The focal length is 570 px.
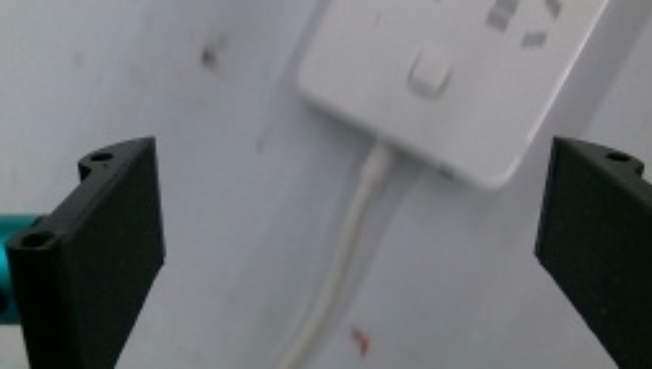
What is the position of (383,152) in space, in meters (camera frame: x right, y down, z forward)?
(0.021, -0.012, 0.217)

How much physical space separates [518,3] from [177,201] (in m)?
0.156

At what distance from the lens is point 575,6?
19.6 centimetres

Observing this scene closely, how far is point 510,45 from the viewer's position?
199 mm

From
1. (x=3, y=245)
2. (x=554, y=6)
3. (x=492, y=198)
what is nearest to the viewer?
(x=3, y=245)

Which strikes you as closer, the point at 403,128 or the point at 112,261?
the point at 112,261

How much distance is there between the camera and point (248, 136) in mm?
238

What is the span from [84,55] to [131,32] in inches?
0.92

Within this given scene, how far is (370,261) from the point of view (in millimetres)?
240

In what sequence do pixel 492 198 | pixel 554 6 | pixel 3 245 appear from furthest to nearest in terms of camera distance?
pixel 492 198
pixel 554 6
pixel 3 245

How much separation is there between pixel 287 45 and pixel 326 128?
38 mm

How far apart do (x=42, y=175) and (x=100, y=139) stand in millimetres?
32

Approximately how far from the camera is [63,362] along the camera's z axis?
7.5cm

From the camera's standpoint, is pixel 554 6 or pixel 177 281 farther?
pixel 177 281

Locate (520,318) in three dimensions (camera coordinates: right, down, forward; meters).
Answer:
(0.081, 0.055, 0.239)

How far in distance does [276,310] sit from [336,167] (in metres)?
0.067

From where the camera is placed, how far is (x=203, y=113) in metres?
0.238

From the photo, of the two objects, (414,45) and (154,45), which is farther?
(154,45)

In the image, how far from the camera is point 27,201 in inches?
9.73

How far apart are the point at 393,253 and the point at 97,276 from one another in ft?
0.558

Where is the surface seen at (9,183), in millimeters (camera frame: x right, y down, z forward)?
(-143, -1, 247)

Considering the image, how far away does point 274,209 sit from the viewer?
0.240m

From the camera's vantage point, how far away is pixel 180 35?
0.235 m
